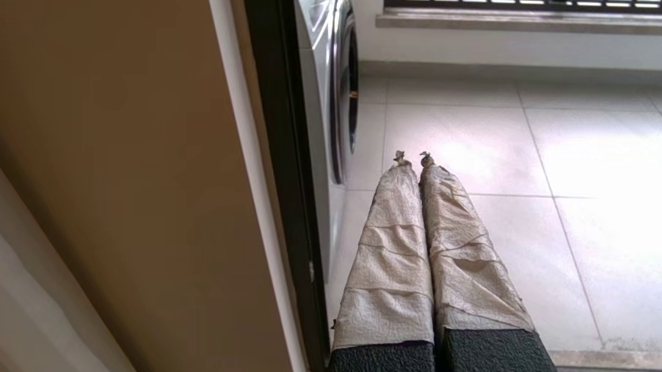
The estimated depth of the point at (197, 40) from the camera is 46.4 centimetres.
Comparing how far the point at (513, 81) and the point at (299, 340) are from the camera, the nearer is the point at (299, 340).
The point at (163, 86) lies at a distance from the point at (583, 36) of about 208.8 centimetres.
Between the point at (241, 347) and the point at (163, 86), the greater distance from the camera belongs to the point at (241, 347).
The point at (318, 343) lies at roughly 94.3 centimetres from the camera.
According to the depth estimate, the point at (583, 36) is 205.1 centimetres from the camera.
